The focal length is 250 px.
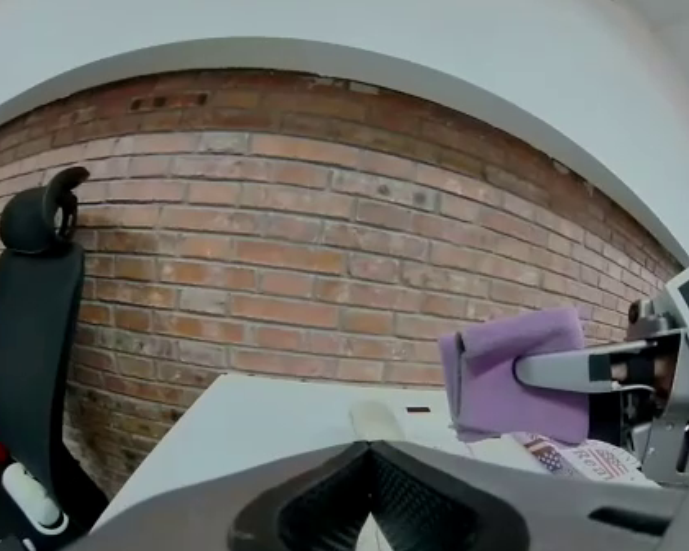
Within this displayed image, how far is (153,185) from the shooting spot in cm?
49.7

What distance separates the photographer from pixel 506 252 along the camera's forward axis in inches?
22.65

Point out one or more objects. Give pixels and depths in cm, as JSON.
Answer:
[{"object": "folded purple cloth", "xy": [498, 406], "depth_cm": 16.4}]

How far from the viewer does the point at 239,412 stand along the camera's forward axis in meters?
0.37

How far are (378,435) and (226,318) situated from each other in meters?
0.41

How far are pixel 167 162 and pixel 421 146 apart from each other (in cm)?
58.0

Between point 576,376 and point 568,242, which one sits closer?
point 576,376

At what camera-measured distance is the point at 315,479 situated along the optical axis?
60 mm

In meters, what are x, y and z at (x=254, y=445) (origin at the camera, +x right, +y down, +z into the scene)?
(-0.135, 0.238, 0.293)

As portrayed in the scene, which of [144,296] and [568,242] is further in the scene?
[568,242]

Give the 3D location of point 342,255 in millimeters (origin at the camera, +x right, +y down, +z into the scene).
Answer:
(-4, -42, 535)

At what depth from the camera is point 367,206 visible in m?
0.54

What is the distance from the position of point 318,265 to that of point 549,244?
0.65 meters

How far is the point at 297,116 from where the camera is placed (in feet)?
1.73

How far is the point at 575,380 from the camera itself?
0.12 metres

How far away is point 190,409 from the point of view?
0.34 meters

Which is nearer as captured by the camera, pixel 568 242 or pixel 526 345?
pixel 526 345

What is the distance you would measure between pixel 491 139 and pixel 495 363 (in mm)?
646
